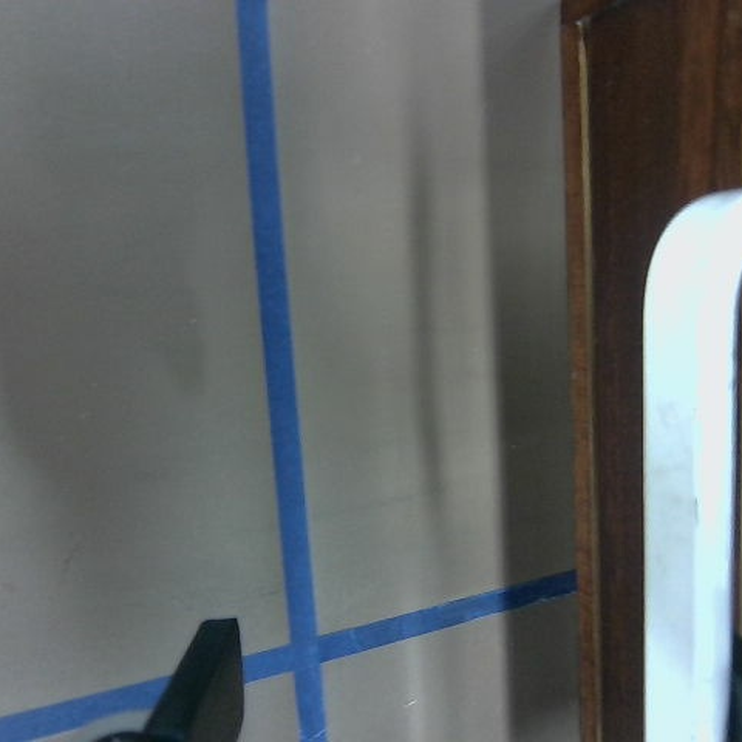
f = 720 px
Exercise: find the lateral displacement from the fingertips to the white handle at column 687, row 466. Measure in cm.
Something like 4.0 centimetres right.
